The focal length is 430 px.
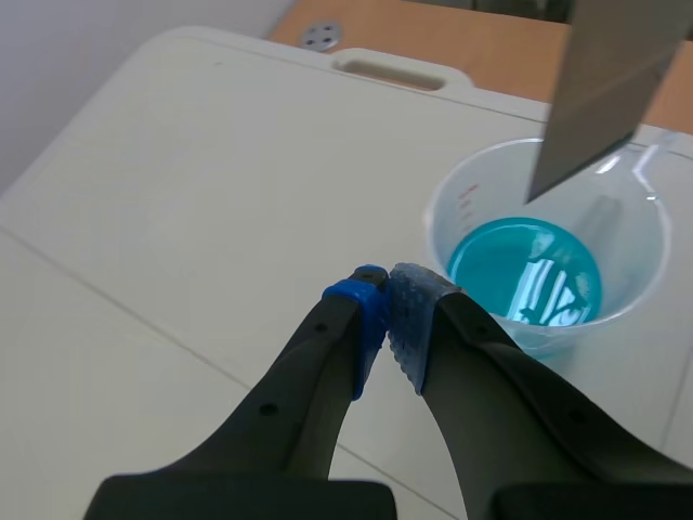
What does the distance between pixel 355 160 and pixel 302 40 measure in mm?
557

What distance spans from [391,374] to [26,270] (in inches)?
12.66

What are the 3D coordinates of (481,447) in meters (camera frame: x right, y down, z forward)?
(0.024, 0.033, 0.077)

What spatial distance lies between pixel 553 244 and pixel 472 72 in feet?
1.64

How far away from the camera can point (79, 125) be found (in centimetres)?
42.5

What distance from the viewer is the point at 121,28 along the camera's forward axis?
1.833ft

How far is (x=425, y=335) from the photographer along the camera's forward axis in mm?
100

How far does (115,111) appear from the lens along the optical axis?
0.42 m

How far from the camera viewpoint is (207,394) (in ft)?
0.90

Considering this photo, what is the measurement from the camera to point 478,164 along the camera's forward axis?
20.8cm

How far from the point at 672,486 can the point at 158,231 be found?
1.170 ft

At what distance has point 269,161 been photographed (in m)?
0.35

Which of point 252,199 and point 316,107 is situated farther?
point 316,107

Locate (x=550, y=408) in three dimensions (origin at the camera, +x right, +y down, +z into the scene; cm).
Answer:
(3.0, 2.1, 6.2)

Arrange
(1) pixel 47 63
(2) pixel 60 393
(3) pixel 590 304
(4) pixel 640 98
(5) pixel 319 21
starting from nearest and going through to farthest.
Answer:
(4) pixel 640 98 < (3) pixel 590 304 < (2) pixel 60 393 < (1) pixel 47 63 < (5) pixel 319 21

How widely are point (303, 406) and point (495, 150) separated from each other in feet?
0.59

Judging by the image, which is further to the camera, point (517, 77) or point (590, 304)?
point (517, 77)

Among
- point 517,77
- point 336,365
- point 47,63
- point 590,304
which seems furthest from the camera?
point 517,77

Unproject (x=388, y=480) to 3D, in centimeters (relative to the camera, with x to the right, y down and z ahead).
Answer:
(2.1, 11.3, 22.7)

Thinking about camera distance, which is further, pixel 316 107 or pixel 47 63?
pixel 47 63

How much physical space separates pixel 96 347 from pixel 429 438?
0.795ft

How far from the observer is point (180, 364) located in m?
0.29

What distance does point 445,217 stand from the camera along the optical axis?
213 millimetres
